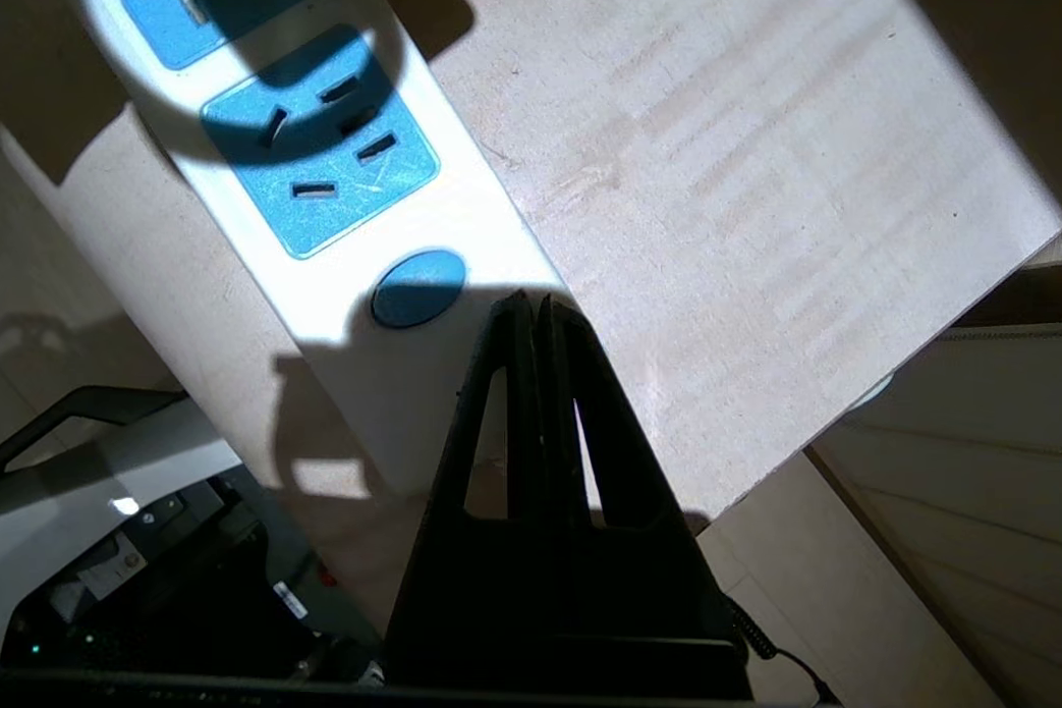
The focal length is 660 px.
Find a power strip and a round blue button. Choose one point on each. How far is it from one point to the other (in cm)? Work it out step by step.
Power strip: at (297, 113), depth ≈ 13.0 cm
Round blue button: at (420, 286), depth ≈ 13.2 cm
Difference in the image plane ≈ 4.2 cm
Depth difference = 13.2 - 13.0 = 0.2 cm
Total distance = sqrt(difference in the image plane^2 + depth difference^2) = sqrt(4.2^2 + 0.2^2) = 4.2 cm
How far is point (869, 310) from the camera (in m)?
0.175
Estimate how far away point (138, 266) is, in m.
0.159
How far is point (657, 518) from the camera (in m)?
0.082
